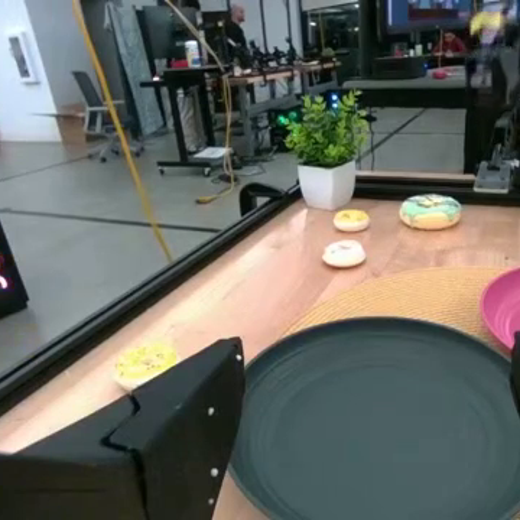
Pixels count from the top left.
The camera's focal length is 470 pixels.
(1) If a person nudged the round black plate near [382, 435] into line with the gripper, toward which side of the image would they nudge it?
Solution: Left
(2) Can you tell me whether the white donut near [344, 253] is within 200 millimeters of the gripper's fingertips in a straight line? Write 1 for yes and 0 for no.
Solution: 0
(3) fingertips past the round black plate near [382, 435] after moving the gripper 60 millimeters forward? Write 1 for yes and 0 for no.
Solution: 0
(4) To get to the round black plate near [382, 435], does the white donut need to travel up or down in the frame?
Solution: Down
